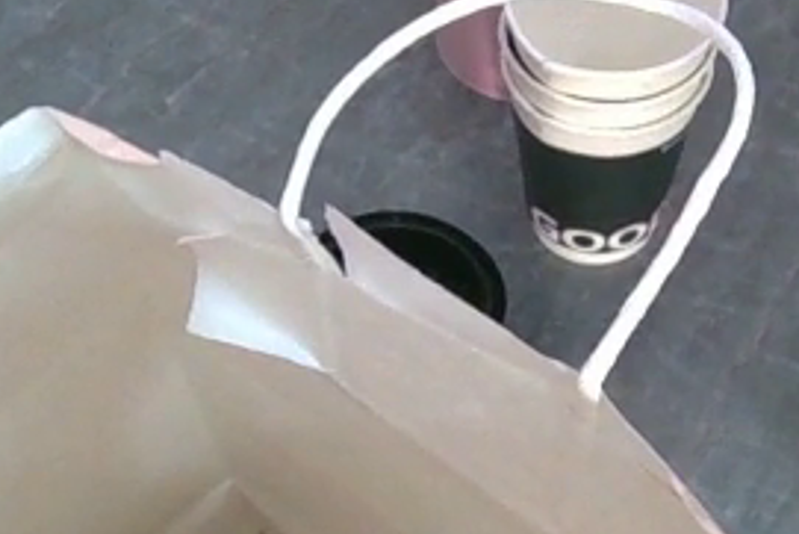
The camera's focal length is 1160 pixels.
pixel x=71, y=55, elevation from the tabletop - 0.000 m
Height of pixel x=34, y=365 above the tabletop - 0.192 m
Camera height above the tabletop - 0.456 m
